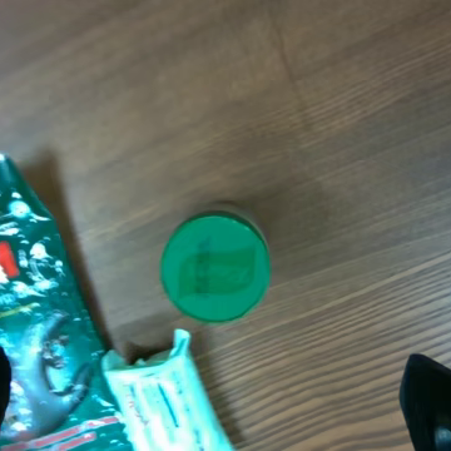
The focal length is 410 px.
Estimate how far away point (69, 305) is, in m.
0.328
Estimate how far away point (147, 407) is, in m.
0.312
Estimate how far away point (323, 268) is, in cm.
31.8
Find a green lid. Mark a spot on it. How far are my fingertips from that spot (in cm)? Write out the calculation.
Where the fingertips would meet: at (204, 373), depth ≈ 9.5 cm
Green lid: at (216, 261), depth ≈ 24.1 cm
Ahead = object depth − fingertip depth = 24.1 − 9.5 = 14.6 cm
Right of the fingertips ≈ 0.7 cm
Down from the fingertips ≈ -1.3 cm
Straight-line distance = √(ahead² + right² + down²) = √(14.6² + 0.7² + (-1.3)²) = 14.7 cm
